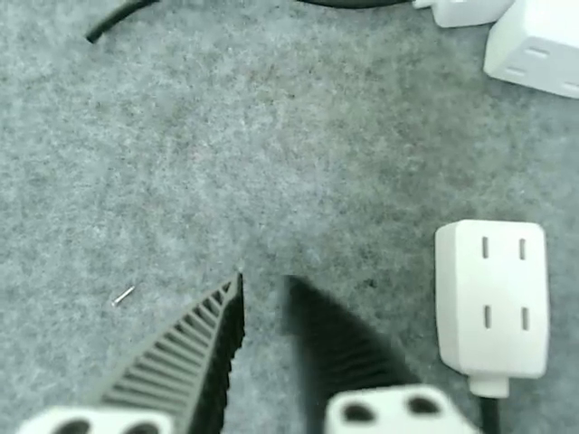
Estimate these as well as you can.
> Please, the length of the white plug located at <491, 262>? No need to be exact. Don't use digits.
Six centimetres
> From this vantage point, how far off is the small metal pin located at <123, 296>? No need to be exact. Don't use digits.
Fifteen centimetres
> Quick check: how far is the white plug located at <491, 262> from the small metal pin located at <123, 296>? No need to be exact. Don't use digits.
Thirteen centimetres
